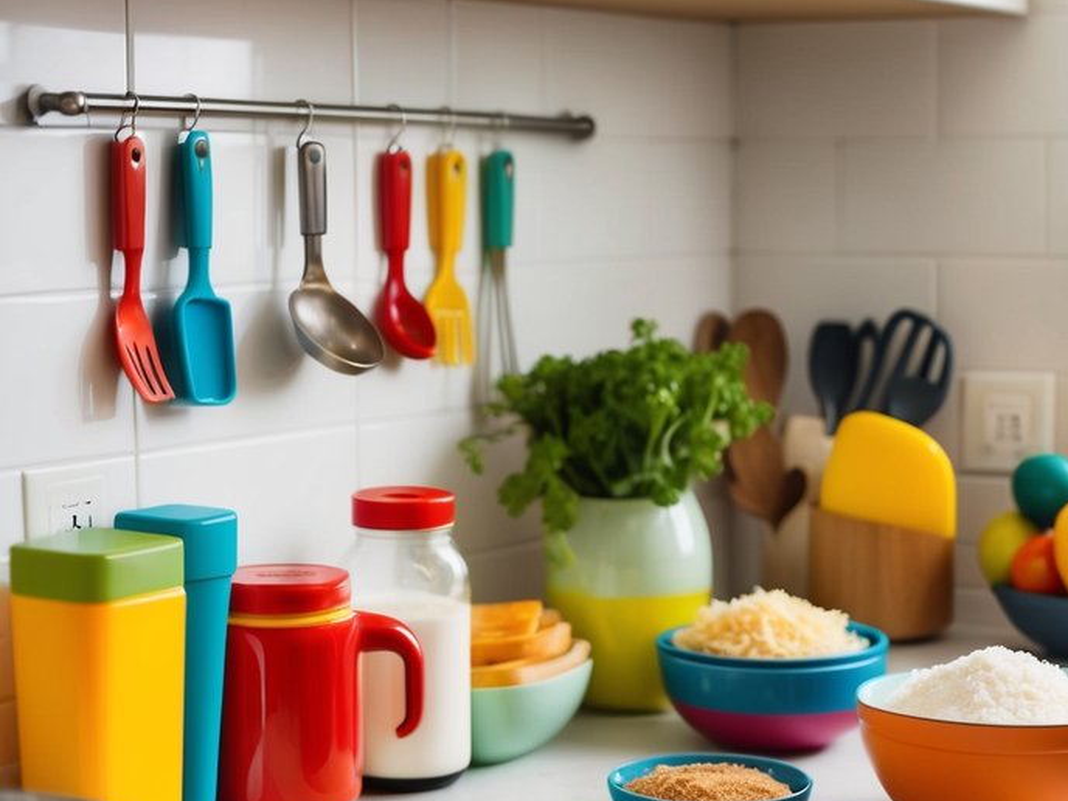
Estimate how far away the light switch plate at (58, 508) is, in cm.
162.3
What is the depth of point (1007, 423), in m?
2.46
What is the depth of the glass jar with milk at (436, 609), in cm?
176.1
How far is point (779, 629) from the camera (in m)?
1.92
